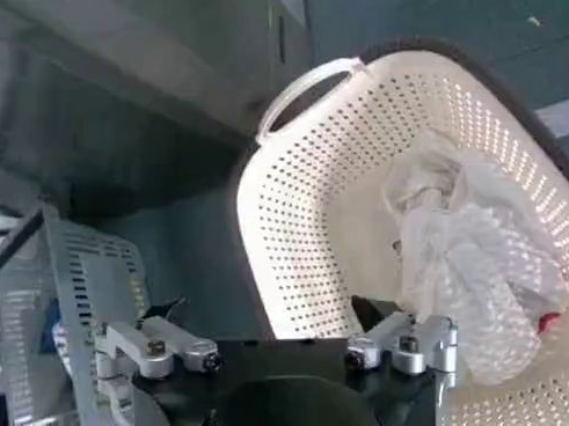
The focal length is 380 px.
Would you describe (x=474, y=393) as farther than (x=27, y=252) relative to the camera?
No

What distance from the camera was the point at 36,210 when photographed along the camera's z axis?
64.5cm

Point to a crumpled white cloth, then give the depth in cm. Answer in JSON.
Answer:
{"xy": [476, 266], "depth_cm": 41.2}

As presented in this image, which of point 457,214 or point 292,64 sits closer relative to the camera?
point 457,214

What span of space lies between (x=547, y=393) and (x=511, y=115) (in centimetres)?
29.7

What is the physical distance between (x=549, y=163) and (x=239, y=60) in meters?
0.337

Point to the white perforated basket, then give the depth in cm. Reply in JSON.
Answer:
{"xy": [349, 174], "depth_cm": 53.7}

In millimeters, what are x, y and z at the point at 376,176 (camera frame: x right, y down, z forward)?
(126, -51, 544)

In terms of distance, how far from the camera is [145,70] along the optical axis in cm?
35.4

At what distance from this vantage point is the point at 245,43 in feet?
1.566

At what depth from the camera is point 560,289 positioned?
41.1 centimetres

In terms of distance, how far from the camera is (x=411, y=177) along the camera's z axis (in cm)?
51.2

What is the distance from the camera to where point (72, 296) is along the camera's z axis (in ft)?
1.846

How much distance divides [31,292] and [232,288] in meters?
0.410

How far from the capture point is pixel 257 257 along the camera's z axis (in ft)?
1.437

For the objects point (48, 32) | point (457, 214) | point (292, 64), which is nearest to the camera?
point (48, 32)

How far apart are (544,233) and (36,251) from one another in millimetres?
798

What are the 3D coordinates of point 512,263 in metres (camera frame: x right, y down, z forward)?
(0.230, 0.051, 0.404)

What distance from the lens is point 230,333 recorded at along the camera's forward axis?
65.8 centimetres
